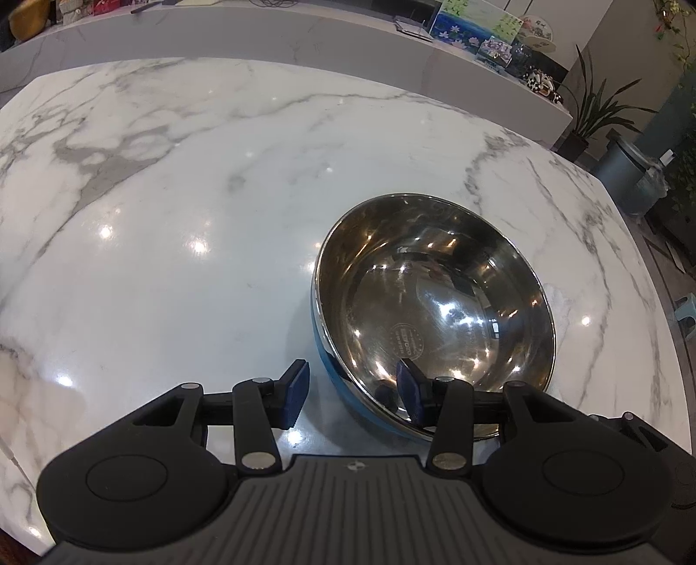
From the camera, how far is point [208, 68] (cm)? 32.8 cm
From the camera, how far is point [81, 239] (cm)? 17.3 cm
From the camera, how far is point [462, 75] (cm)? 109.6 cm
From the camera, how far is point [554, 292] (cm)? 27.1 cm
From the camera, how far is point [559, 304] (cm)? 26.5 cm
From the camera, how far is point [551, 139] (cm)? 128.0 cm
